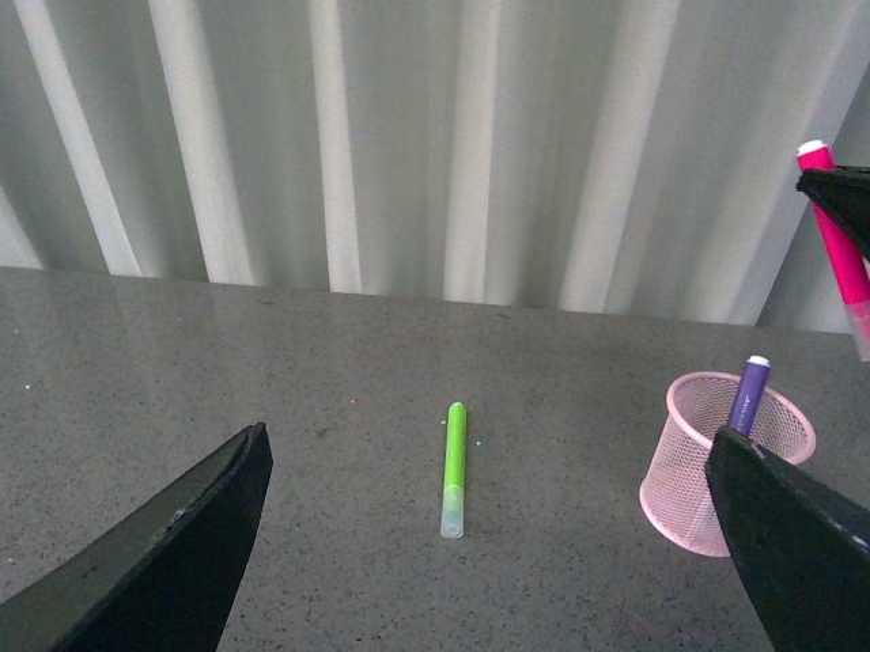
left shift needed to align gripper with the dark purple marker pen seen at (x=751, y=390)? nope
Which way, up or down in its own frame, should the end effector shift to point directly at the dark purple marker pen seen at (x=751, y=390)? down
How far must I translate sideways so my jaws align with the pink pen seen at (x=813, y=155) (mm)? right: 186 mm
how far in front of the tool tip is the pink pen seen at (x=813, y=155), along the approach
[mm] about 207 mm
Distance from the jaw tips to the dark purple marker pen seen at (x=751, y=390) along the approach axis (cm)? about 22 cm
